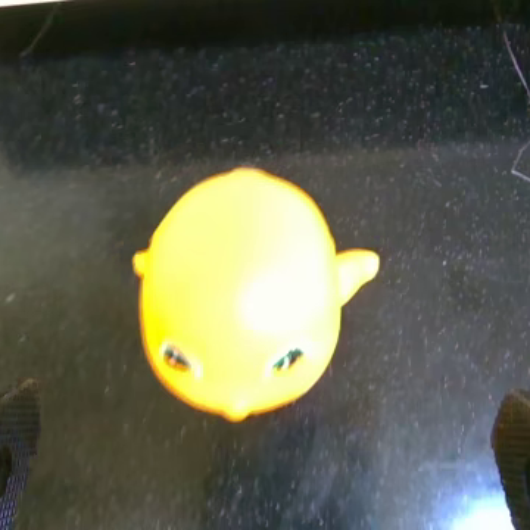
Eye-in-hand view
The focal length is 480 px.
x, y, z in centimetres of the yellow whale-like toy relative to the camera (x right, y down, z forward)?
(0.0, 0.7, 12.0)
